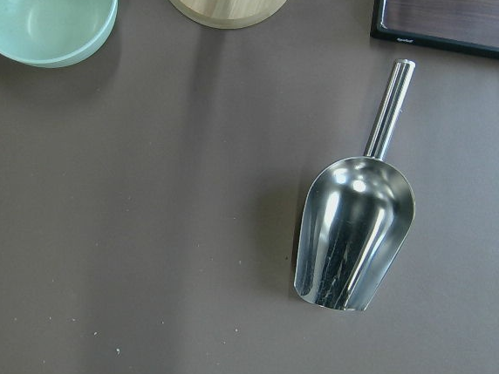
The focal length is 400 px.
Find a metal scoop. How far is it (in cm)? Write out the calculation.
Location: (358, 211)
Endpoints: (329, 166), (414, 208)
Size in pixels = sqrt((414 - 329)^2 + (208 - 166)^2) = 95 px
Actual size: about 8.5 cm
Distance = focal length * actual size / size in pixels = 400 * 8.5 / 95 = 35.8 cm
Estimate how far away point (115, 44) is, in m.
0.418
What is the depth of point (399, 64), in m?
0.361
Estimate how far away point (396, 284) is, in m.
0.392
